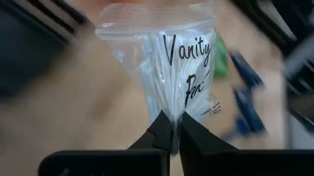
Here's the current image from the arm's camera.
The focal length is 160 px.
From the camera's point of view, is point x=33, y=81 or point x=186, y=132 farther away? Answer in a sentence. Between point x=186, y=132 and point x=33, y=81, the one lying at greater depth is point x=33, y=81.
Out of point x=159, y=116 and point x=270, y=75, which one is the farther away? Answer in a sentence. As for point x=159, y=116 and point x=270, y=75, the farther away is point x=270, y=75.
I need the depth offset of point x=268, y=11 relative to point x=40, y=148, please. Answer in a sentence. The camera's distance to point x=268, y=11 is greater than its distance to point x=40, y=148 by 0.341 metres.
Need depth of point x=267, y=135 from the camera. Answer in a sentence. Point x=267, y=135 appears at a camera distance of 0.326 metres.
